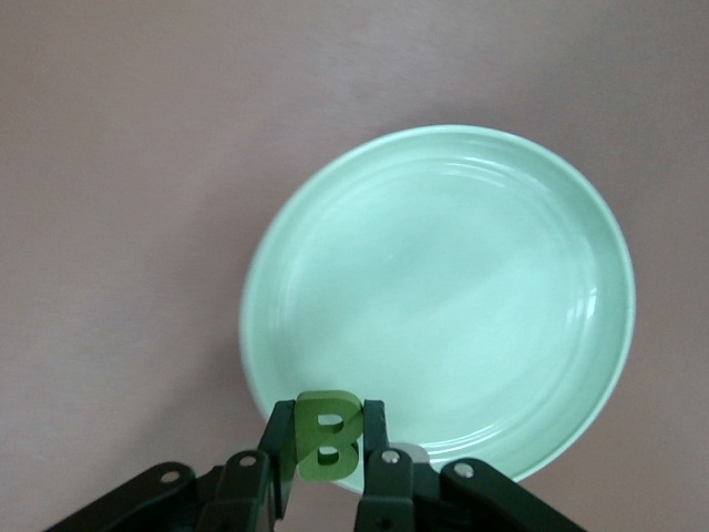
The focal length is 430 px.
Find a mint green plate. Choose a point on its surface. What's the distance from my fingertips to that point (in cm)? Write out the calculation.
Where the fingertips would meet: pixel (328, 424), depth ≈ 16.4 cm
Mint green plate: pixel (444, 276), depth ≈ 23.0 cm
Forward = object depth − fingertip depth = 23.0 − 16.4 = 6.6 cm
Right of the fingertips ≈ 5.8 cm
Down from the fingertips ≈ -5.5 cm
Total distance = √(forward² + right² + down²) = √(6.6² + 5.8² + (-5.5)²) = 10.4 cm
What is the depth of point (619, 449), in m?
0.264
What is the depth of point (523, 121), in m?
0.217
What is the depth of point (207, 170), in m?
0.214
